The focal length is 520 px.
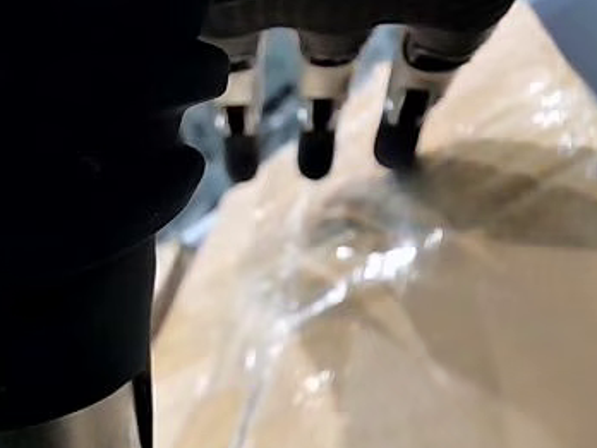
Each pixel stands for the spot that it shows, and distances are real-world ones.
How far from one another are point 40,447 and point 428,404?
0.070 m

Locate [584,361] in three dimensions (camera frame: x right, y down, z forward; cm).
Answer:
(4.7, 2.3, 9.1)

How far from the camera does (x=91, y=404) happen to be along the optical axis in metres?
0.064

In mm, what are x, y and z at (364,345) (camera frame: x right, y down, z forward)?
(15, 28, 122)

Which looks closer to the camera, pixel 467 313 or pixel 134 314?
pixel 134 314

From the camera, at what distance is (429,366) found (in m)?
0.108

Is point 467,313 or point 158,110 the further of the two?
point 467,313

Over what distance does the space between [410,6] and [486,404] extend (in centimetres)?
6.9

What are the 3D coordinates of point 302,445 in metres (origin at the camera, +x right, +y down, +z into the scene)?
(0.001, 0.048, 0.113)

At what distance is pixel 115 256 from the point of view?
0.058 m

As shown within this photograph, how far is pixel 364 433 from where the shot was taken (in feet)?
0.346

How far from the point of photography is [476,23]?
0.096 m

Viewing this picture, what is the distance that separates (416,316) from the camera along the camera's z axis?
0.389ft

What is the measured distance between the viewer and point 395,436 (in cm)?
10.1

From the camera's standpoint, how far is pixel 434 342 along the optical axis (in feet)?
0.363

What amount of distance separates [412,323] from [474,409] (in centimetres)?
2.6

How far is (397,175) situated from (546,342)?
0.253ft

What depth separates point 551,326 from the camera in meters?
0.098
